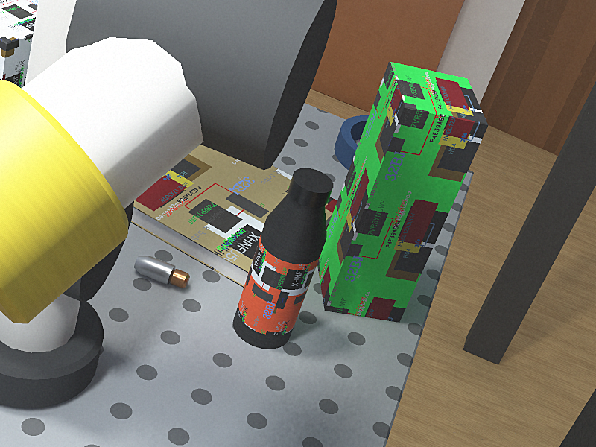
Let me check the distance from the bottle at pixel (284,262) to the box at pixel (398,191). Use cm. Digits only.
10.8
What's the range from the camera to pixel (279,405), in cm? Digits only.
74.2
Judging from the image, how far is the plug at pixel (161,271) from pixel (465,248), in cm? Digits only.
195.2
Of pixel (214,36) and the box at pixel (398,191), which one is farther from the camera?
box at pixel (398,191)
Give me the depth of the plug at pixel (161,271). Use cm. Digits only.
80.4
